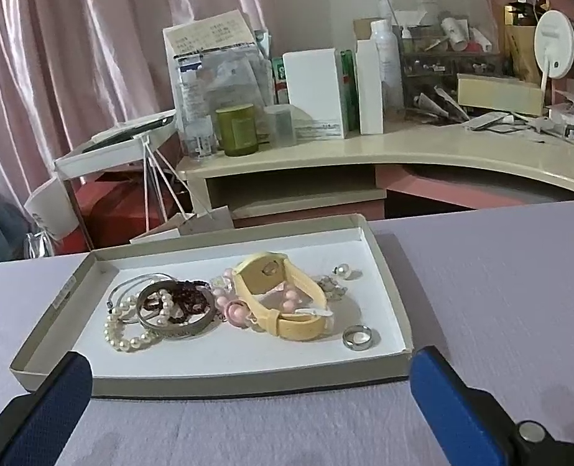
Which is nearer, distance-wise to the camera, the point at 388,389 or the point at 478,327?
the point at 388,389

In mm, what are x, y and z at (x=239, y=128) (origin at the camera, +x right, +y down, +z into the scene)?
(-90, -200, 714)

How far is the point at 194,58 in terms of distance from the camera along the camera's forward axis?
761 millimetres

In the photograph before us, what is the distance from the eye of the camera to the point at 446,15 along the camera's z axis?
0.874 meters

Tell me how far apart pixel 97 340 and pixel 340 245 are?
243 mm

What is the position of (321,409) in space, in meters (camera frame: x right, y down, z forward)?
(0.023, 0.107, 0.215)

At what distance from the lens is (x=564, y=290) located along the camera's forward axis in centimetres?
26.5

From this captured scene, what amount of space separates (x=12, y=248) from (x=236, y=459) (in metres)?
1.197

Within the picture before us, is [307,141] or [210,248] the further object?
[307,141]

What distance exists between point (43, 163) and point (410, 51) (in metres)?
1.095

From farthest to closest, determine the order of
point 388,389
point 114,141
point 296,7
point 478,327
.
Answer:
point 296,7 > point 114,141 > point 478,327 > point 388,389

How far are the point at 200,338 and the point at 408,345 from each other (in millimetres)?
156

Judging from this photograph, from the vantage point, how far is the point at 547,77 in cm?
70.6

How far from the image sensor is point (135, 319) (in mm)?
308

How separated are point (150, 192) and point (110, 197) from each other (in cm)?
15.6

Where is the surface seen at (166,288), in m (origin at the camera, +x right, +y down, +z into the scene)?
(-0.108, 0.050, 0.330)

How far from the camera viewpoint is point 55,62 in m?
0.856

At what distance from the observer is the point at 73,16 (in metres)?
0.846

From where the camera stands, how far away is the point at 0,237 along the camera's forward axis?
960mm

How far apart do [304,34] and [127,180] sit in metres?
0.613

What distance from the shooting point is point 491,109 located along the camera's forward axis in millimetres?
777

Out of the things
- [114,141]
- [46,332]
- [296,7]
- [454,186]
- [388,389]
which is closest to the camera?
[388,389]

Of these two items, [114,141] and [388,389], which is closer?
[388,389]
